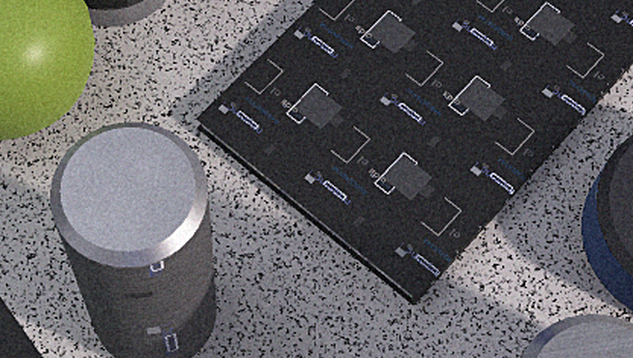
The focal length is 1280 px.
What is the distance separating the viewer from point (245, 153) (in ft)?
1.852

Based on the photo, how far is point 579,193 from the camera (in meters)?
0.576

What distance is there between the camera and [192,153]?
0.430m

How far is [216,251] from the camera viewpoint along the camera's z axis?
556 millimetres

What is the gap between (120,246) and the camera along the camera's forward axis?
41.2 centimetres

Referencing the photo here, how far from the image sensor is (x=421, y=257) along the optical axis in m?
0.549

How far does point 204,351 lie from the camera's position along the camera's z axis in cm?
53.8

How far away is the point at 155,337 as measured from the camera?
19.16 inches

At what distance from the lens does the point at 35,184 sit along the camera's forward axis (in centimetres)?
56.5

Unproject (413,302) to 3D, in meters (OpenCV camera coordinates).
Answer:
(0.041, 0.053, 0.547)
